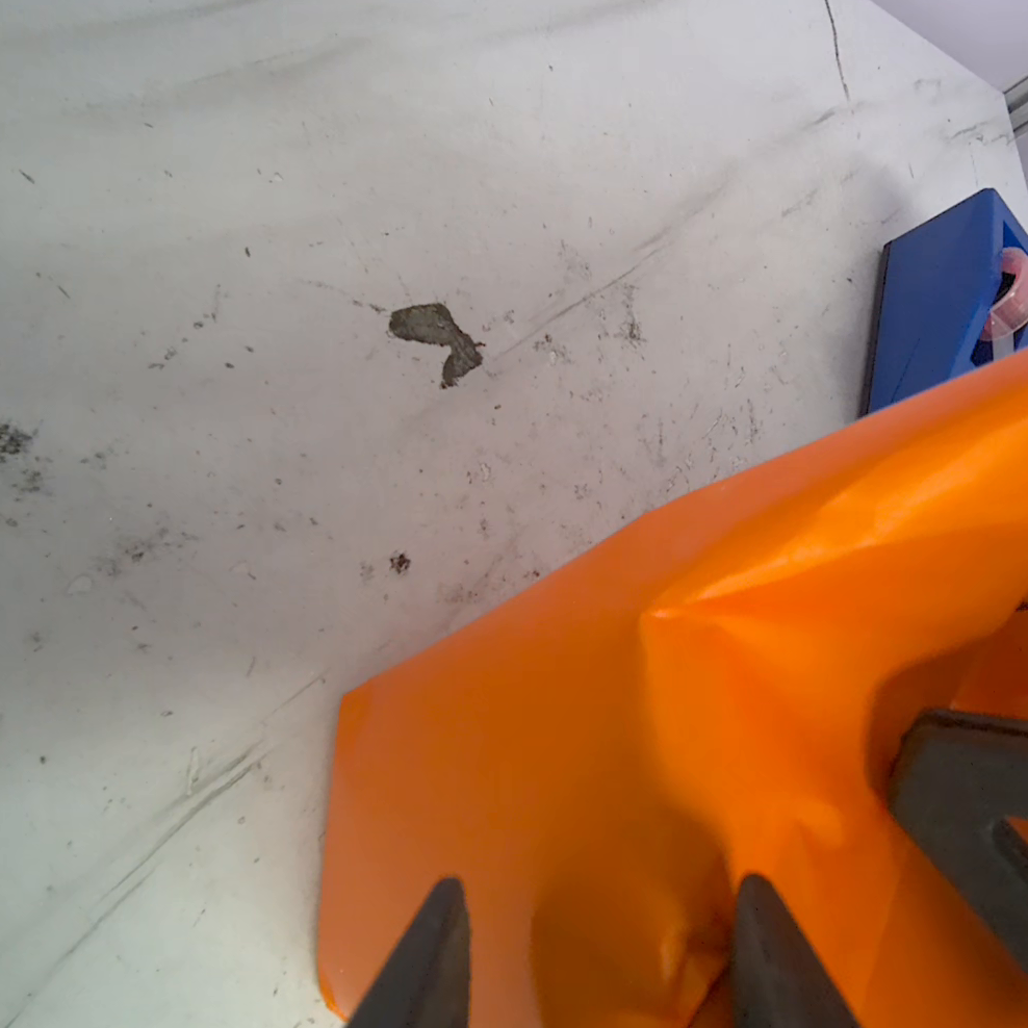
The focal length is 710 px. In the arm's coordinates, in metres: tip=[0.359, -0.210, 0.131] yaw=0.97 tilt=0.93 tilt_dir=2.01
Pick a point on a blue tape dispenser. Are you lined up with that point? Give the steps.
Blue tape dispenser: at (943, 305)
Spot straight below the gripper: (599, 928)
Offset right in the picture ~ 0.271 m
Offset up in the picture ~ 0.231 m
Picture right, in the arm's axes = (cos(yaw), sin(yaw)) = (cos(0.97), sin(0.97)) = (0.565, 0.825)
Picture up, in the arm's axes = (-sin(yaw), cos(yaw)) = (-0.825, 0.565)
Move = offset right * picture right + offset up * picture up = 0.271 * (0.565, 0.825) + 0.231 * (-0.825, 0.565) = (-0.037, 0.354) m
Target = tip + move = (0.359, -0.210) + (-0.037, 0.354) = (0.322, 0.144) m
Distance to move = sqrt((-0.037)**2 + 0.354**2) = 0.356 m
Lined up (within 0.02 m)? 0.356 >= 0.02, so no
